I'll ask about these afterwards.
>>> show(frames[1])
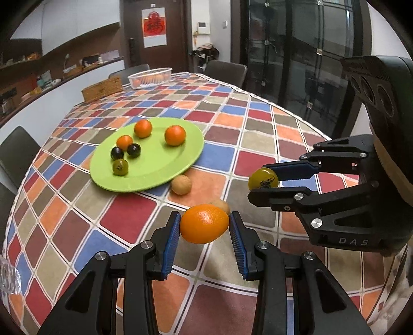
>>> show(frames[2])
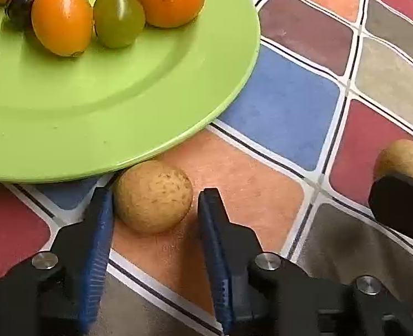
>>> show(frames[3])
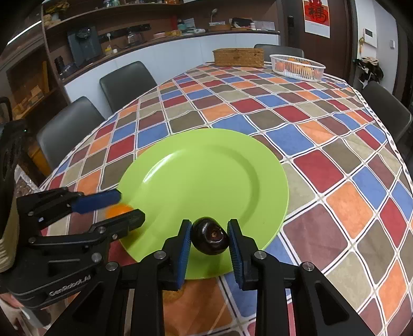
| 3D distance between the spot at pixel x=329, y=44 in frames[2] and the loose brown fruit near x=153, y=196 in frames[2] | 166 mm |
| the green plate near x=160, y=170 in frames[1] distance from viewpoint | 238 mm |
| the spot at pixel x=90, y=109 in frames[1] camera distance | 574 mm |
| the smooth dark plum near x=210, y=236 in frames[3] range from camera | 99 mm |
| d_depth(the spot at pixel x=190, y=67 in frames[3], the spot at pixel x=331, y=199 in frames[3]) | 1356 mm |
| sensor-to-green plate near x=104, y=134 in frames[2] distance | 126 mm |
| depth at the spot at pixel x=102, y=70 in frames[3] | 749 mm |
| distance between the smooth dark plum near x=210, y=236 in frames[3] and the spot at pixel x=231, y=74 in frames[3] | 666 mm |
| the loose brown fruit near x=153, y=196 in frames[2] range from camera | 112 mm |
